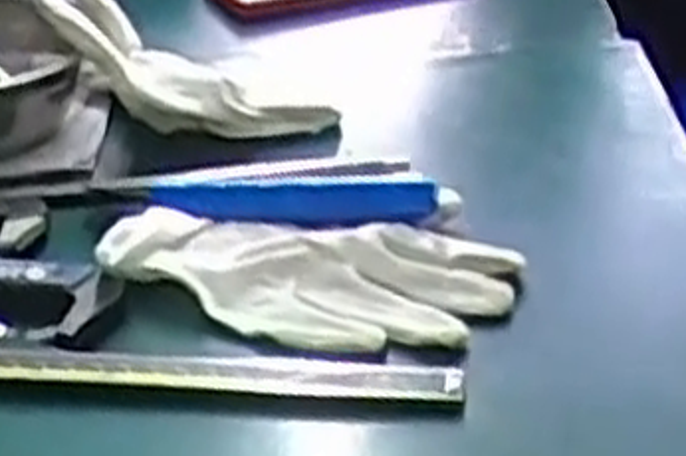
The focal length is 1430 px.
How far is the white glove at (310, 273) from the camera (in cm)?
55.4
